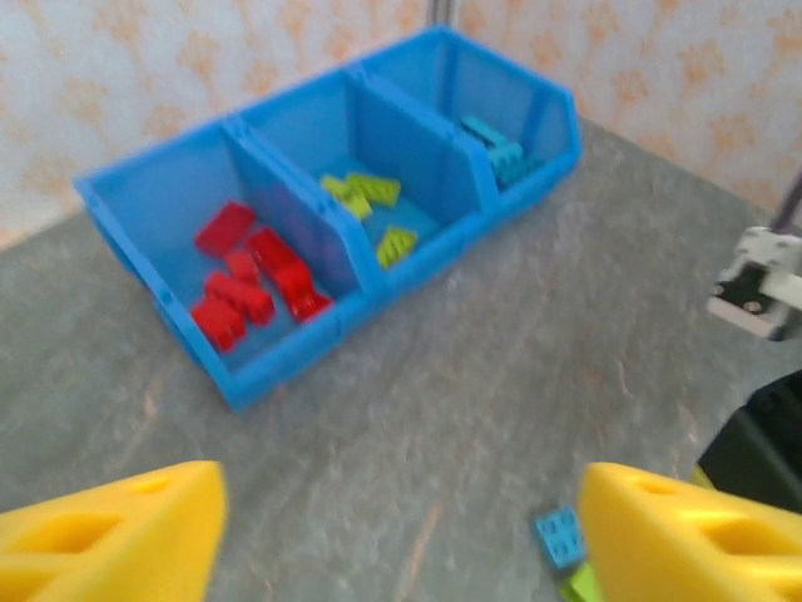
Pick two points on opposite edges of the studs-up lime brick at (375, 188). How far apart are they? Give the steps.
Actual size ≈ 6.4 cm
Endpoints: (345, 180), (399, 195)
Size in the image = √((399 − 345)² + (195 − 180)²) = 56 px
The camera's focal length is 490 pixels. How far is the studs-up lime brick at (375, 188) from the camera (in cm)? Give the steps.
Depth = focal length × actual size / size in the image = 490 × 6.4 / 56 = 56.0 cm
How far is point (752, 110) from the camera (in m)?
0.588
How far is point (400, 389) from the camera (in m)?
0.440
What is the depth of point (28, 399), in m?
0.428
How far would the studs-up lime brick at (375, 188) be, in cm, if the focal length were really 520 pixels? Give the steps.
Depth = focal length × actual size / size in the image = 520 × 6.4 / 56 = 59.4 cm
